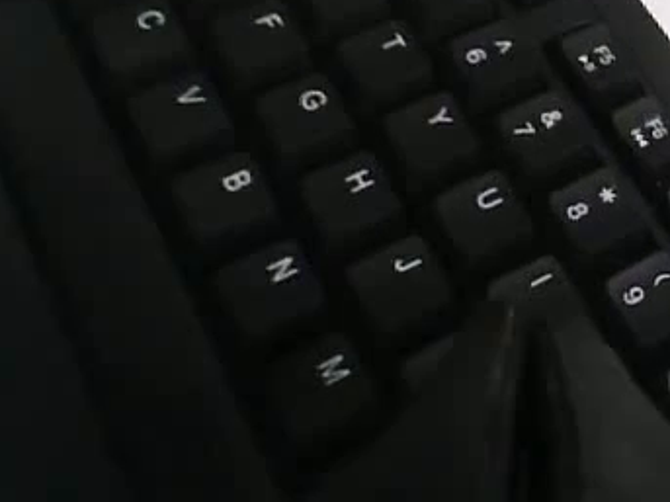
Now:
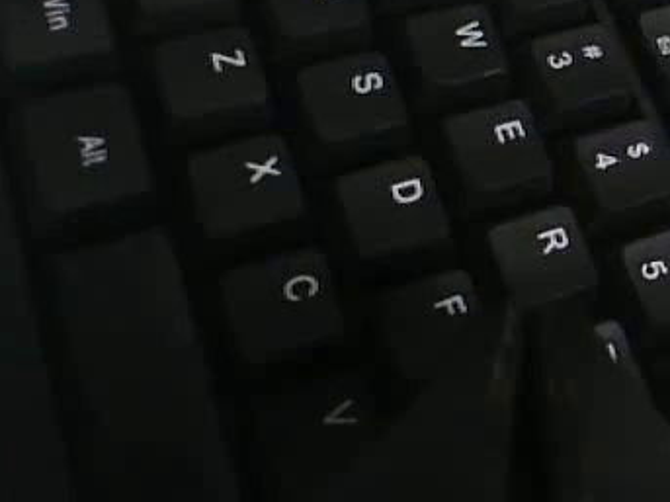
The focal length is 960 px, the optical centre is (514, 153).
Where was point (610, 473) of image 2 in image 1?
on the gripper
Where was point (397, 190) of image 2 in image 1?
out of view
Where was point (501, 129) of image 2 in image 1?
out of view
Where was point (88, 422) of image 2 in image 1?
[0, 123]
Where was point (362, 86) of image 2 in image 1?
out of view
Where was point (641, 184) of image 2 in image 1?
out of view
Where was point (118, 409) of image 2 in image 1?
[20, 111]
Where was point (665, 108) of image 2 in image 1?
out of view
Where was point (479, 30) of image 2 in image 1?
out of view
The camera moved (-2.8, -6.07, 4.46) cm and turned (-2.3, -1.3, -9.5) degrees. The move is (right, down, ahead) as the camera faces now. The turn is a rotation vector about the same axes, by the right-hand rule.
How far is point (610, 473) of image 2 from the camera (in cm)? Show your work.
Same point in image 1: it moves with the camera, so can't triangulate
Estimated depth ~ 7.6 cm
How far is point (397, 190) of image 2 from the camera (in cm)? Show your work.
Same point in image 1: out of view, so can't triangulate
Estimated depth ~ 14.4 cm
